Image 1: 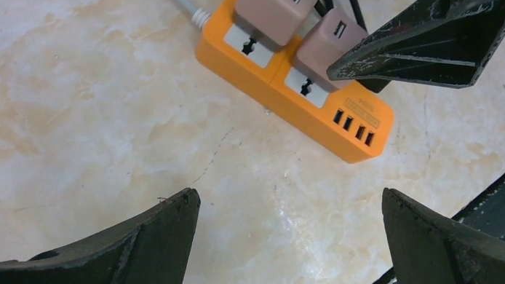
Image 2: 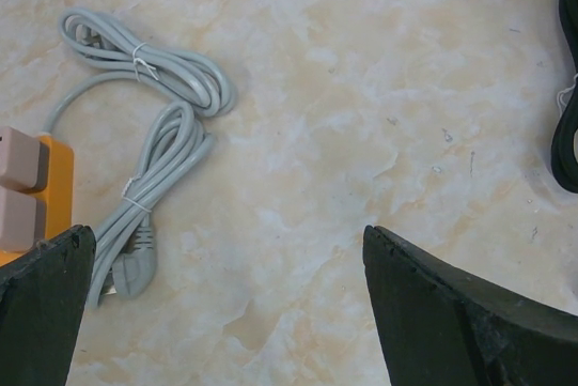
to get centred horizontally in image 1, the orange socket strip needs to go left.
